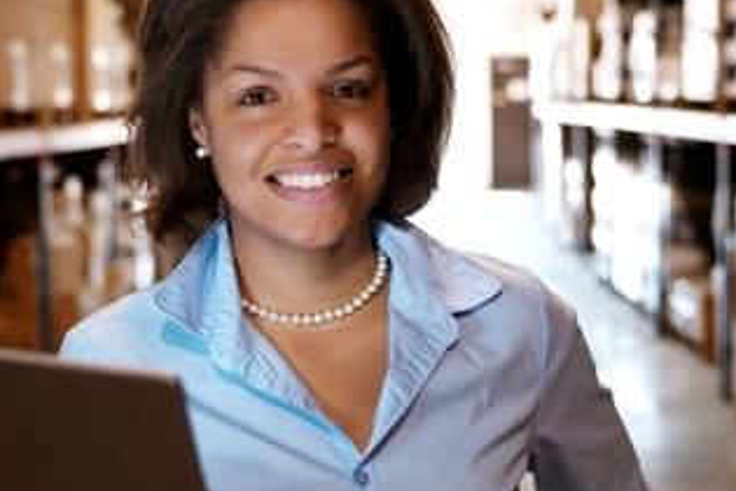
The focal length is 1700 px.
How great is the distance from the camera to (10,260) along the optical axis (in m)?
6.06

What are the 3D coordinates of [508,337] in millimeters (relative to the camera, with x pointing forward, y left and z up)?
(1293, -106, -70)

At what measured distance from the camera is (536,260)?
201cm

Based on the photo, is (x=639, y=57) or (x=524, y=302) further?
(x=639, y=57)

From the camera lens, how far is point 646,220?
8297 millimetres

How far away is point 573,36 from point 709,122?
388 cm

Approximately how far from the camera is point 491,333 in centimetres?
129

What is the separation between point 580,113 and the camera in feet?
30.9

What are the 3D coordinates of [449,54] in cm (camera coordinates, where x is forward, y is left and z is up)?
(130, -6, 14)

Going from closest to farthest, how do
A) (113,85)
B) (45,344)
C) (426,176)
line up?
1. (426,176)
2. (45,344)
3. (113,85)

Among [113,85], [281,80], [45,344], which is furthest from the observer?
[113,85]

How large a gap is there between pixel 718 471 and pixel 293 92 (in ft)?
13.5

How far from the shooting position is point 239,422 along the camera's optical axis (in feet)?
3.91

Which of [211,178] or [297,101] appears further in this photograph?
[211,178]

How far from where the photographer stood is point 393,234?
1.30 meters

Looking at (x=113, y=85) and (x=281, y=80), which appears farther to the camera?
(x=113, y=85)

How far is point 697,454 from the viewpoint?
17.1 feet

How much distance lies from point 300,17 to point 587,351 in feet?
1.30

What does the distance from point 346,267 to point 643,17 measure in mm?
6632

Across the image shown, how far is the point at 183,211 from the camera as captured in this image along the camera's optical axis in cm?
135

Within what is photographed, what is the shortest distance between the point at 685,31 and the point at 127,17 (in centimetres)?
281

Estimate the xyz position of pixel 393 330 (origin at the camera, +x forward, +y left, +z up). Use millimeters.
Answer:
(1241, -19, -62)

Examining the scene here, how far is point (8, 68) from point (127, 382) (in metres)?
4.79
